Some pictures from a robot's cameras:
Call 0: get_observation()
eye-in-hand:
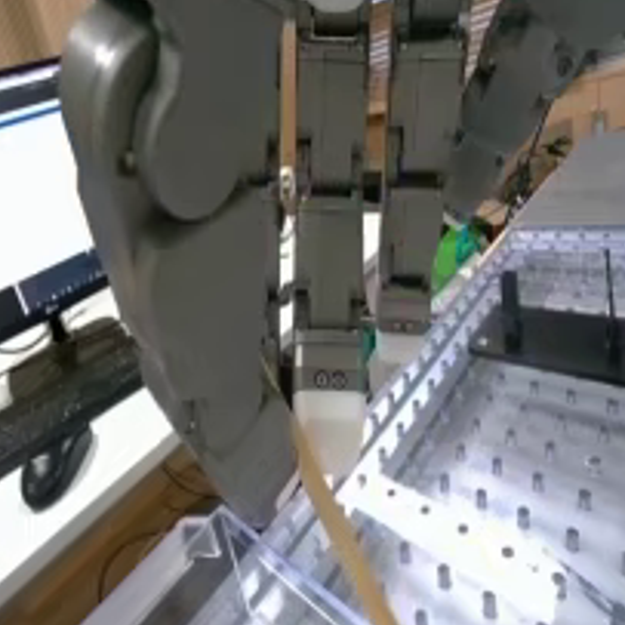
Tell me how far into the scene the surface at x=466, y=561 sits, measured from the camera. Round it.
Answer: 23cm
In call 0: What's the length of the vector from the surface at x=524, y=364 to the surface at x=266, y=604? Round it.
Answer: 25cm
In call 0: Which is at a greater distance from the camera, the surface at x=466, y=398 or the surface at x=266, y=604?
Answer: the surface at x=466, y=398
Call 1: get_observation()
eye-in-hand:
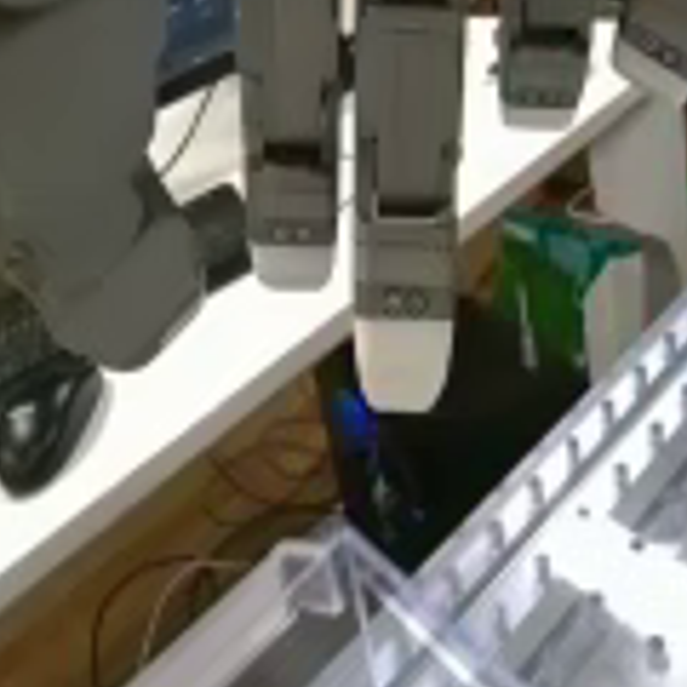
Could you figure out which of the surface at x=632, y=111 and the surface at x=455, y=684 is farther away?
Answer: the surface at x=632, y=111
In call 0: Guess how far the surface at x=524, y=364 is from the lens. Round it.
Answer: 35cm
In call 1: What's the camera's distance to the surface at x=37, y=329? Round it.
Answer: 72cm
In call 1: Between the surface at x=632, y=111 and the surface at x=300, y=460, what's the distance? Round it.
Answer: 110cm
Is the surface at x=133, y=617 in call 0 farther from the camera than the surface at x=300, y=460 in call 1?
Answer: no
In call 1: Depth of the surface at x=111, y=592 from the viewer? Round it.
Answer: 165cm
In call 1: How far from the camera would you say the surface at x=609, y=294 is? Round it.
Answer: 114cm
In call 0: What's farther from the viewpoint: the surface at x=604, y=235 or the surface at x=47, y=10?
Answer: the surface at x=47, y=10
